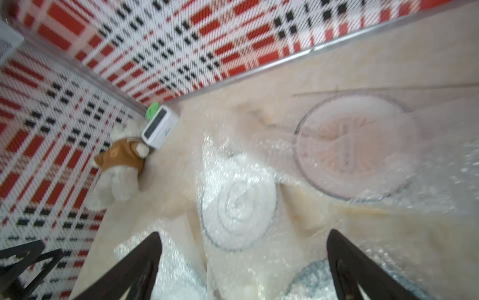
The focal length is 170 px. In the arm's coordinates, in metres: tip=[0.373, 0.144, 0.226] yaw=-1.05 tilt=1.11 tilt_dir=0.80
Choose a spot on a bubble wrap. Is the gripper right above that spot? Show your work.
Bubble wrap: at (180, 283)
Spot straight below the gripper: (309, 257)
Gap right in the image ≈ -0.261 m
Gap up in the image ≈ -0.041 m
Image right, in the arm's axes = (cos(yaw), sin(yaw)) = (cos(-1.05), sin(-1.05)) = (0.498, -0.867)
Image up, in the arm's axes = (-sin(yaw), cos(yaw)) = (0.867, 0.498)
Move = gap right * image right + gap up * image up = -0.261 * (0.498, -0.867) + (-0.041) * (0.867, 0.498) = (-0.166, 0.206) m
New position = tip + move = (0.373, 0.144) + (-0.166, 0.206) = (0.207, 0.350) m
Length of the move = sqrt((-0.166)^2 + 0.206^2) = 0.265 m
Lined up (within 0.02 m)? 0.265 >= 0.02, so no
